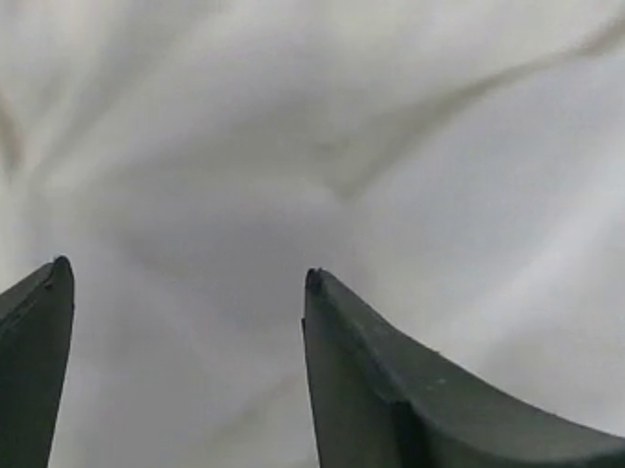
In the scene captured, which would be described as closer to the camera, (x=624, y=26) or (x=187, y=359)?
(x=187, y=359)

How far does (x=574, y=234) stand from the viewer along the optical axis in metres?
0.257

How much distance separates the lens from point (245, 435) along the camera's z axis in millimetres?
228

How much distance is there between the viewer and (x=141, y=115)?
19.3 centimetres

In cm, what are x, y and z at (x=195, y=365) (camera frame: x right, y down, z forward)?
(-3.5, 3.9, 21.6)

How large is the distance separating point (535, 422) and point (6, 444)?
72mm

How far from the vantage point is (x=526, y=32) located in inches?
9.14

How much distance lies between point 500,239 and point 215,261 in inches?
3.77

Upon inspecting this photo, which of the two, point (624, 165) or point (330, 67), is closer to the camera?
point (330, 67)

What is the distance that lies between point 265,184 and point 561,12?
4.32 inches

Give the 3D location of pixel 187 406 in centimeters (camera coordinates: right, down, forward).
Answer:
(-3.8, 5.2, 21.8)

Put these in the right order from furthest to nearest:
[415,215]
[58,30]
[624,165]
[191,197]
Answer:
[624,165] → [415,215] → [191,197] → [58,30]

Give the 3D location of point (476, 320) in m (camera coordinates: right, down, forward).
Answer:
(0.053, 0.028, 0.250)

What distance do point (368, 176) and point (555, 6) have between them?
0.265ft

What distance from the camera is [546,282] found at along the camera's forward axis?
10.11 inches

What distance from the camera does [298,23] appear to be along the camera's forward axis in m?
0.204

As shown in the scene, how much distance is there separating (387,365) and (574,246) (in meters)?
0.180

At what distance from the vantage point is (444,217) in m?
0.236

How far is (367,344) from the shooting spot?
0.104m

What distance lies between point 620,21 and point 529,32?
0.034 m

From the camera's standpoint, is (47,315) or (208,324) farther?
(208,324)

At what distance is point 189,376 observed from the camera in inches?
8.50

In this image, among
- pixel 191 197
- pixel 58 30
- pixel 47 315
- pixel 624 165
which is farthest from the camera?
pixel 624 165
